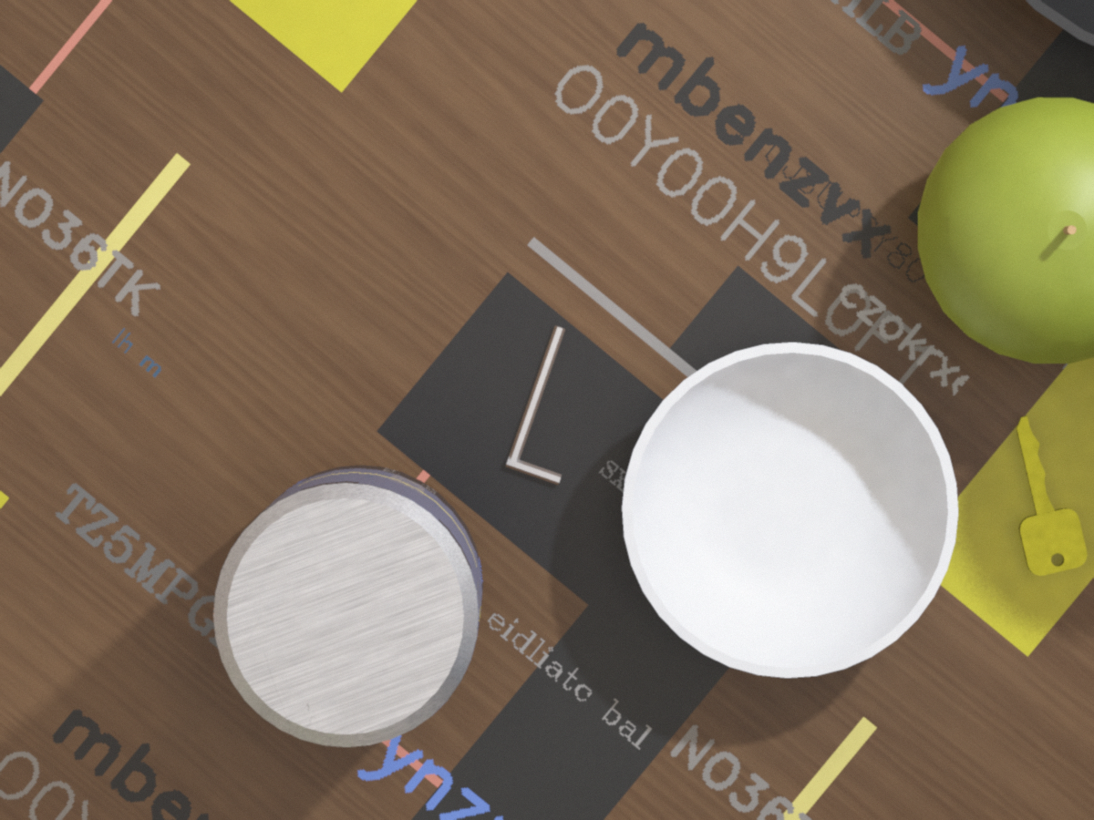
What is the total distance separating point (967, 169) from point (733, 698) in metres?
0.18

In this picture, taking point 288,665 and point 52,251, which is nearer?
point 288,665

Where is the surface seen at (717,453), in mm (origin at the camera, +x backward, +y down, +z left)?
(-1270, 13, -52)

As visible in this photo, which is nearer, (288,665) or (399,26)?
(288,665)

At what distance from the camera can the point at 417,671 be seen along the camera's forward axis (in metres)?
1.17

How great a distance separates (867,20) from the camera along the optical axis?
4.164 ft

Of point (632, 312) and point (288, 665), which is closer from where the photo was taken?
point (288, 665)

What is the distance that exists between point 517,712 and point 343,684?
0.12 metres

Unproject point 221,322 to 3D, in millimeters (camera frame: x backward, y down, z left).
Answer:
(-1272, -26, 99)

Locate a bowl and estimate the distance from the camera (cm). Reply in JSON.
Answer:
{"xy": [789, 509], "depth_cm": 127.0}

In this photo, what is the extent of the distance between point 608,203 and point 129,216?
14.6 cm

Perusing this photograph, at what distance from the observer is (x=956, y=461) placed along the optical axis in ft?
4.18

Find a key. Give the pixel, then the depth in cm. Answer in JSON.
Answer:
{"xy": [1047, 521], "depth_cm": 127.2}

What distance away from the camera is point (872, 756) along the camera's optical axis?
127.7 centimetres

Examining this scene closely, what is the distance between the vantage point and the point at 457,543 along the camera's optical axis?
1169 millimetres

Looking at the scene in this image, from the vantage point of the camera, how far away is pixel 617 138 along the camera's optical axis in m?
1.27

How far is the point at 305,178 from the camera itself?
127.0 cm

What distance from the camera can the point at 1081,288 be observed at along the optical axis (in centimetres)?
120.2

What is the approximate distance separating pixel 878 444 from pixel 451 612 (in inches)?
6.62
